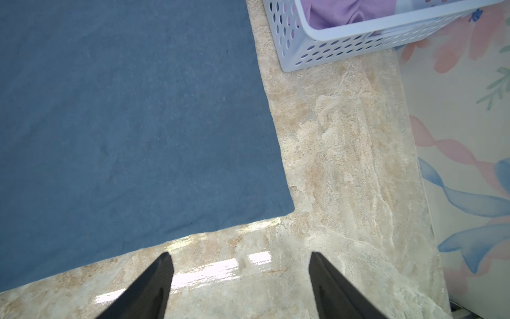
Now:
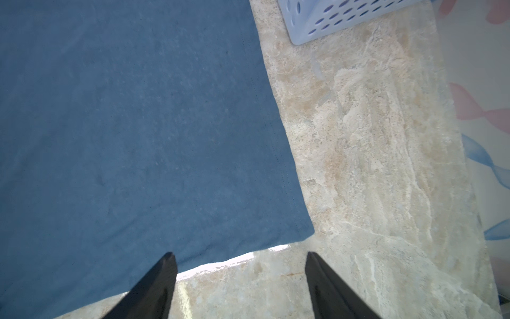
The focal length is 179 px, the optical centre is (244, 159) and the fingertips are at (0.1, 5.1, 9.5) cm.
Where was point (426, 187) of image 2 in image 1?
[389, 199]
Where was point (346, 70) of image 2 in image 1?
[326, 96]
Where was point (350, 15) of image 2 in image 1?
[329, 53]
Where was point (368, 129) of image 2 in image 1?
[342, 146]
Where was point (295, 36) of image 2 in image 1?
[285, 65]
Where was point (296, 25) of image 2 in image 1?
[286, 56]
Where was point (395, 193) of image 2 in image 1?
[363, 203]
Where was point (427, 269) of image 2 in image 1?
[389, 272]
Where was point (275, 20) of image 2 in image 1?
[269, 51]
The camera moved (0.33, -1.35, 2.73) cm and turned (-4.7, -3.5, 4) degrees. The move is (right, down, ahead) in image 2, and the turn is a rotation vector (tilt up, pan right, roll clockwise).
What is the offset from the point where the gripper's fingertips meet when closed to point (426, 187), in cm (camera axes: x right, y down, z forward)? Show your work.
Same point in image 1: (389, 199)
Lens distortion: small
Without the rotation = (389, 199) rotated by (4.7, 3.5, -4) degrees = (408, 175)
Shift in x = 408 - 426 = -18 px
Pixels from centre = 408 - 244 = 164 px
Depth = (focal length * move right - pixels from centre * move ahead) / shift = (179 * 0.33 - 164 * 2.73) / (-18) = (59.07 - 447.72) / (-18) = -388.65 / (-18) = 21.6 cm
Right of the camera ~ 22.1 cm
Down from the camera ~ 3.1 cm
Offset = (right, down, depth) - fingertips = (22.1, 3.1, 21.6) - (0.1, 5.1, 9.5) = (22.0, -2.0, 12.1) cm
Between the fingers? no
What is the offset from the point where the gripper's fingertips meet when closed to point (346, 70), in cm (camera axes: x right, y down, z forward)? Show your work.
Same point in image 1: (326, 96)
Lens distortion: small
Without the rotation = (326, 96) rotated by (4.7, 3.5, -4) degrees = (337, 70)
Shift in x = 337 - 346 = -9 px, too small to triangulate
Depth by eye ~ 21.3 cm
Right of the camera ~ 12.2 cm
Down from the camera ~ -9.9 cm
Offset = (right, down, depth) - fingertips = (12.2, -9.9, 21.3) - (0.1, 5.1, 9.5) = (12.1, -15.0, 11.8) cm
Between the fingers? no
